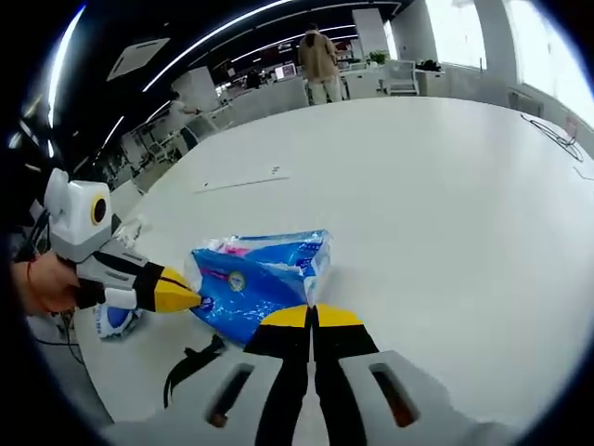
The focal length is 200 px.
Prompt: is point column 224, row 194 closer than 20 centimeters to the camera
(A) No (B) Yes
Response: (A)

